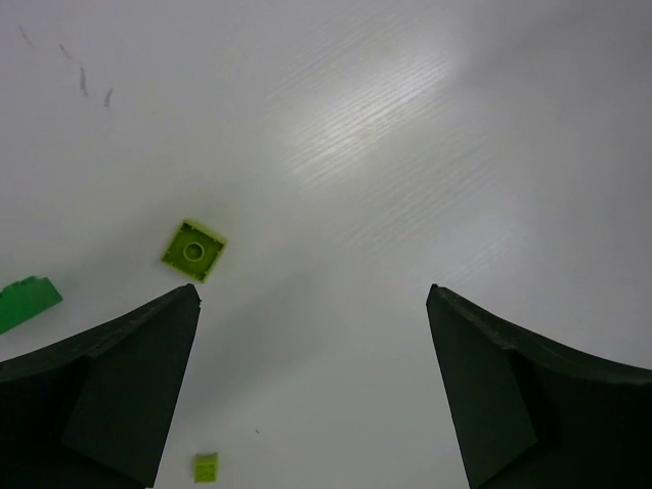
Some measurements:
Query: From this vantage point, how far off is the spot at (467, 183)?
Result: ~0.306 m
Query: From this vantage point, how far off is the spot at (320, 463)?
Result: ~0.322 m
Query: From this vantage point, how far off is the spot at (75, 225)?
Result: ~0.269 m
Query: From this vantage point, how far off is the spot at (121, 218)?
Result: ~0.272 m
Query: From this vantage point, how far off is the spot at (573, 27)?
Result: ~0.302 m
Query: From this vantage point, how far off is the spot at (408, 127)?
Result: ~0.294 m
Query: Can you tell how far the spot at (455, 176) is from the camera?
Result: ~0.304 m
